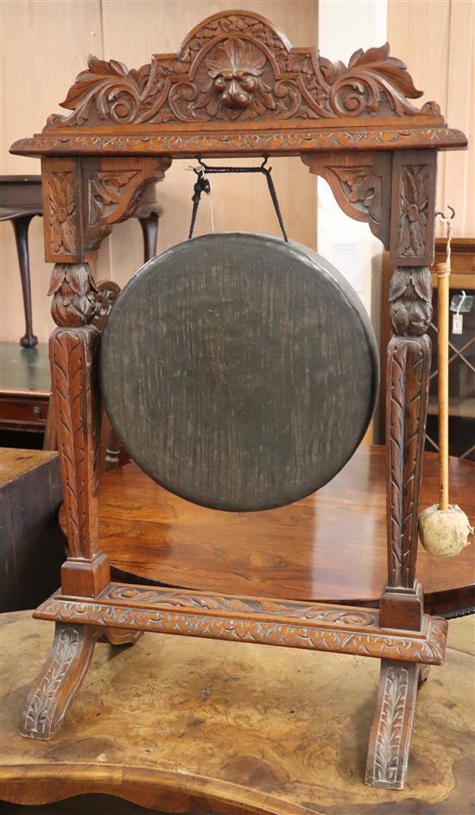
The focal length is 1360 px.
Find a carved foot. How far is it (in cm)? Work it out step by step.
Pixel: (392, 725)
Edge pixels: (383, 786), (401, 663)
Span in pixels = √((401 - 383)² + (786 - 663)²) = 124 px
True span ≈ 15.9 cm
Depth = focal length · true span / span in pixels = 1360 · 15.9 / 124 = 174.4 cm
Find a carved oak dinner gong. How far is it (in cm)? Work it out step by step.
Pixel: (241, 343)
Edge pixels: (229, 10), (283, 748)
Span in pixels = √((283 - 229)² + (748 - 10)²) = 740 px
True span ≈ 95.7 cm
Depth = focal length · true span / span in pixels = 1360 · 95.7 / 740 = 175.9 cm
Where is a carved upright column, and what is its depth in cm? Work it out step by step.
Pixel: (408, 382)
Edge pixels: (401, 627), (414, 150)
Span in pixels = √((414 - 401)² + (627 - 150)²) = 477 px
True span ≈ 60.3 cm
Depth = focal length · true span / span in pixels = 1360 · 60.3 / 477 = 171.9 cm
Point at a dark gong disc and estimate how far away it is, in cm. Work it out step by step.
Pixel: (238, 369)
Edge pixels: (142, 268), (337, 470)
Span in pixels = √((337 - 142)² + (470 - 268)²) = 281 px
True span ≈ 36.3 cm
Depth = focal length · true span / span in pixels = 1360 · 36.3 / 281 = 175.7 cm
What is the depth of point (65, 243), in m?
1.809
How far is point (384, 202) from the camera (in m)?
1.710
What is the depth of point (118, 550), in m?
2.272
